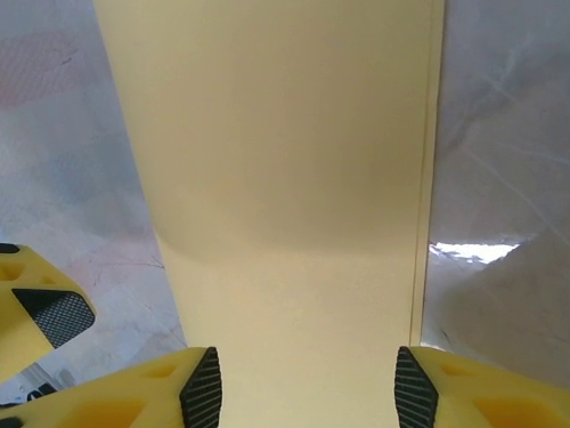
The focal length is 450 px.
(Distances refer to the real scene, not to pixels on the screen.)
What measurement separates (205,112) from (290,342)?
7.1 cm

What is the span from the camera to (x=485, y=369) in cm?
7.6

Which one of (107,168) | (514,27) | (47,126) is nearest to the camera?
(514,27)

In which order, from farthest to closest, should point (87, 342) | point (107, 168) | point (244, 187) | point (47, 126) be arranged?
point (87, 342) > point (47, 126) > point (107, 168) > point (244, 187)

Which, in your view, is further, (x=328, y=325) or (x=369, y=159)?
(x=328, y=325)

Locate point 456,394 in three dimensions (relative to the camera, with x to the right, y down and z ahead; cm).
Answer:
(2.6, 2.7, 6.8)

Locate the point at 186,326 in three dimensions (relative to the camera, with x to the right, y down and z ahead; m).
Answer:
(-0.039, 0.044, 0.179)

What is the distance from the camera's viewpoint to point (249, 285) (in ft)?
0.446

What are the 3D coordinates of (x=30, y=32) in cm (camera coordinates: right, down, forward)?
(-9.2, -6.5, 16.1)

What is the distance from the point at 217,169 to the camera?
0.120 meters

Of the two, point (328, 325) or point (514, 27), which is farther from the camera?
point (328, 325)

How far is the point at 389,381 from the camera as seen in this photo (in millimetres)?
113

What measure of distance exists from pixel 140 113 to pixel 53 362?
0.407 meters

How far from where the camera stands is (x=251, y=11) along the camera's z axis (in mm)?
89

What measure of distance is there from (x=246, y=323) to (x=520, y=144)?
105mm

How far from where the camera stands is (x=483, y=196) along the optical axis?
0.245 feet

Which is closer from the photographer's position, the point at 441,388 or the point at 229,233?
the point at 441,388

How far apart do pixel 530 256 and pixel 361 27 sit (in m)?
0.048

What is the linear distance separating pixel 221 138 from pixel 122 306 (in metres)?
0.147

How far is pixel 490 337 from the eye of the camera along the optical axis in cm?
8.7

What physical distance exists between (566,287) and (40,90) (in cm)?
18.8

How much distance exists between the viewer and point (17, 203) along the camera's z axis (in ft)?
0.902

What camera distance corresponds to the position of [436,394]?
0.068m
